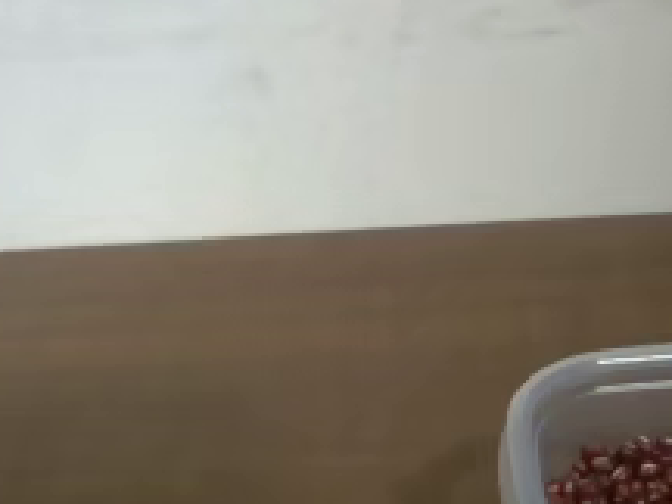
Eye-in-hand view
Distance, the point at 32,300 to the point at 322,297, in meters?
0.17 m
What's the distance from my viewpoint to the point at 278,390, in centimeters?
47 cm
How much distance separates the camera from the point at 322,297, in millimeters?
554 mm
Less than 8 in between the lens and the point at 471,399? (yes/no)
no
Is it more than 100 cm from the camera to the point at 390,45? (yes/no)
no
